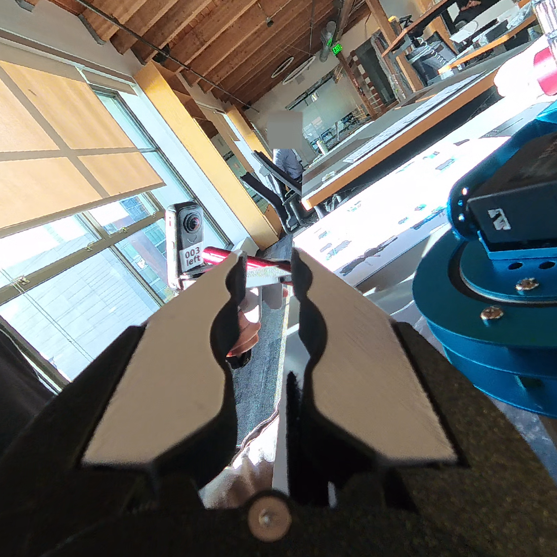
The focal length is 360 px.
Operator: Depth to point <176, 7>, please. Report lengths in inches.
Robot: 193.0 inches
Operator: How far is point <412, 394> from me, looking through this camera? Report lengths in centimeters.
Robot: 7.4 centimeters
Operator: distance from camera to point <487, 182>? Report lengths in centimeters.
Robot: 13.0 centimeters
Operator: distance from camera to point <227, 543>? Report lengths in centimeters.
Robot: 4.8 centimeters
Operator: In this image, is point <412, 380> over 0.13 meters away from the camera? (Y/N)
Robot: N
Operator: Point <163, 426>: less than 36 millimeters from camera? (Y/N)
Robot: N
